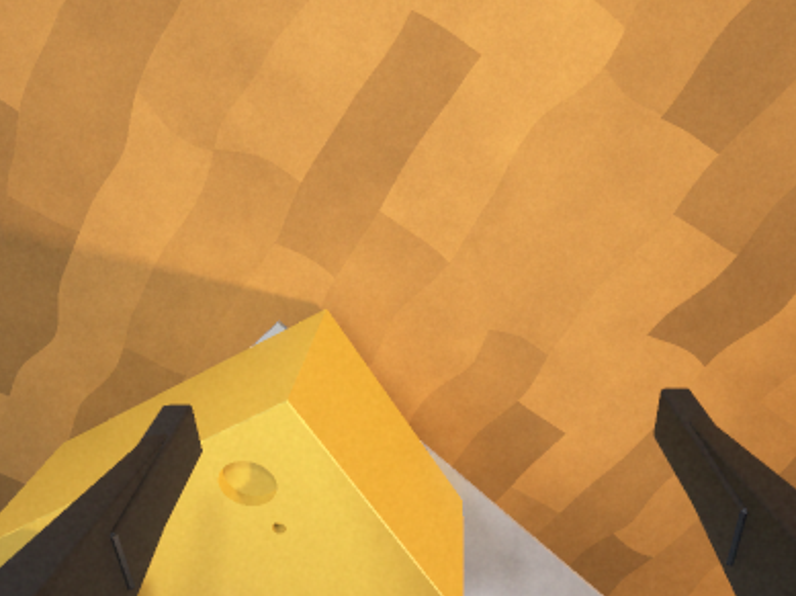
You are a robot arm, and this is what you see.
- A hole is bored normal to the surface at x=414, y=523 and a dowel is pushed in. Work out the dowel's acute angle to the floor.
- 0°.
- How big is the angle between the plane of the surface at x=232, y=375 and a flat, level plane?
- 90°.
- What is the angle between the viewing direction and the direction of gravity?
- 26°.
